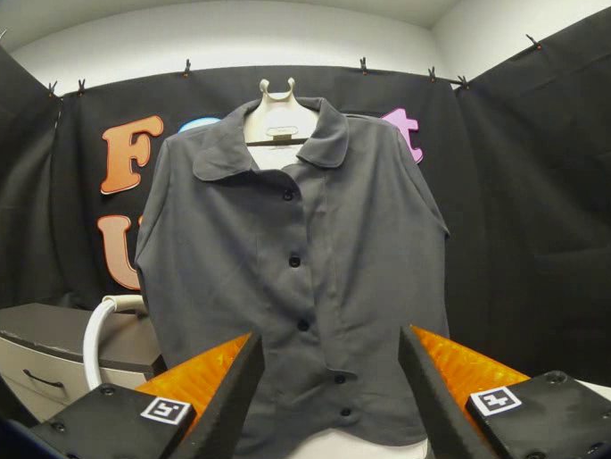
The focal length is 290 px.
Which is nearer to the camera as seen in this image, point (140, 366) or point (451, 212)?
point (140, 366)

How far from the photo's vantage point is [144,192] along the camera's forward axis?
3.176 feet

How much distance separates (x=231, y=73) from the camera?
1.10m

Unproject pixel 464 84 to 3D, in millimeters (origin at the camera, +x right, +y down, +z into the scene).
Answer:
(878, -929, 1268)

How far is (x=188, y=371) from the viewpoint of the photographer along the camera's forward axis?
10.3 cm

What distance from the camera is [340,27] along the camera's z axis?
168.0cm

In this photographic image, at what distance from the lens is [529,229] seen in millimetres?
980

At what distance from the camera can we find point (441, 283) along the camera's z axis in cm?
36.5

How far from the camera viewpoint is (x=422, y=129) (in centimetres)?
120.3

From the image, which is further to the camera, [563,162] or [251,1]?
[251,1]

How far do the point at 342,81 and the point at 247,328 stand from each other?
1.24 metres

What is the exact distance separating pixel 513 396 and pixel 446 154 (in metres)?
1.37

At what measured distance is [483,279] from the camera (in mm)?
1159

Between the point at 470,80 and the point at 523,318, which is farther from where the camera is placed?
the point at 470,80

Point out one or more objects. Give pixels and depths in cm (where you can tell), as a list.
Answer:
- short-sleeved shirt [293, 275]: 37.2 cm
- pale mannequin torso [280, 123]: 44.9 cm
- white hose [94, 339]

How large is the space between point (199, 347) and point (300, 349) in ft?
0.43

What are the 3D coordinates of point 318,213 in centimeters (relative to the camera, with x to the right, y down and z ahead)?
(1.8, -2.5, 40.1)

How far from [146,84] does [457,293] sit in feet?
5.79
